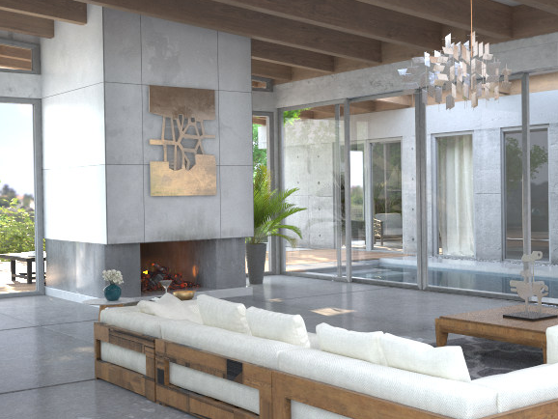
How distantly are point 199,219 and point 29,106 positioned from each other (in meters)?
2.98

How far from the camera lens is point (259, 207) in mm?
12606

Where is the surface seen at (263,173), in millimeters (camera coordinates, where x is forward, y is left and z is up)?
(12807, 231, 539)

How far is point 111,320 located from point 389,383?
2976mm

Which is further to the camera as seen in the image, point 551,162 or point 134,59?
point 551,162

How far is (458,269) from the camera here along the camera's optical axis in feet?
36.0

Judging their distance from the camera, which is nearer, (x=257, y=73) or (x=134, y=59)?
(x=134, y=59)

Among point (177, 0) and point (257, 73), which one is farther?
point (257, 73)

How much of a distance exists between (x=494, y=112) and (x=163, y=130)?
408 cm

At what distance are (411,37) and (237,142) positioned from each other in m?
2.63

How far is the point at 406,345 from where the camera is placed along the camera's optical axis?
393 cm

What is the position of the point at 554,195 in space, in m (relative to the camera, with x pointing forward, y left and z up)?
(14.62, -4.81, 0.24)

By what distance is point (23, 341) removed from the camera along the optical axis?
26.9ft

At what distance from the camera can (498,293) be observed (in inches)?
410

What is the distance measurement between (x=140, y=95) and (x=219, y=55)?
49.3 inches

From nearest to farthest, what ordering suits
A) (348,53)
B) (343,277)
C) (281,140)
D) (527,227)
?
(527,227)
(348,53)
(343,277)
(281,140)

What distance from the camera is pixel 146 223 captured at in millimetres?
10550

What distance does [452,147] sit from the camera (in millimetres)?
11008

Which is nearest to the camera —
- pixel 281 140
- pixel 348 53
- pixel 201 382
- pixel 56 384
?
pixel 201 382

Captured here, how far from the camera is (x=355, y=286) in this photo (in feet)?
39.9

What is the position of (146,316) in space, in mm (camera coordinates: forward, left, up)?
(5935, 900, -728)

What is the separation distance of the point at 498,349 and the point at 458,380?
136 inches

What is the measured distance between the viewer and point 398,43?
10.6 metres
